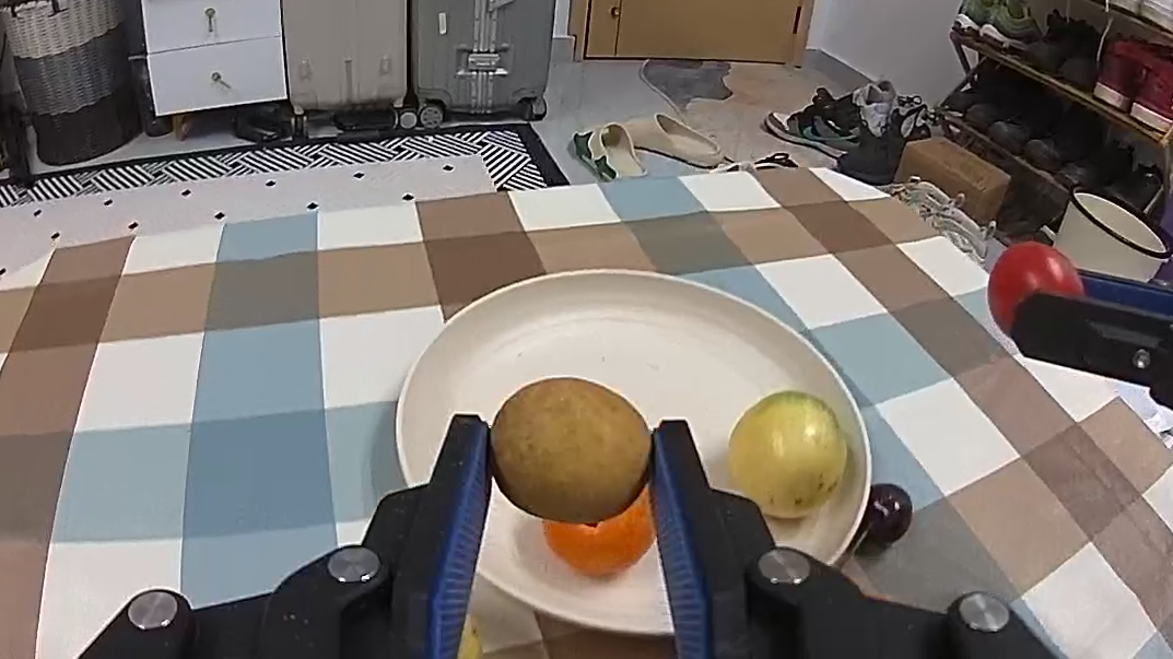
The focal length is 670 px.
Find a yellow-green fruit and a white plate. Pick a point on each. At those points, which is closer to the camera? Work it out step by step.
Yellow-green fruit: at (565, 445), depth: about 11.0 cm
White plate: at (687, 351), depth: about 33.7 cm
Compare the depths: 11.0 < 33.7
Answer: yellow-green fruit
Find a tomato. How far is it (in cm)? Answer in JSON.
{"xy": [1033, 267], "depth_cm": 15.6}
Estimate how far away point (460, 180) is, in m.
1.412
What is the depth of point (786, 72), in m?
2.332
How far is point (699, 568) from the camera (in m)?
0.081
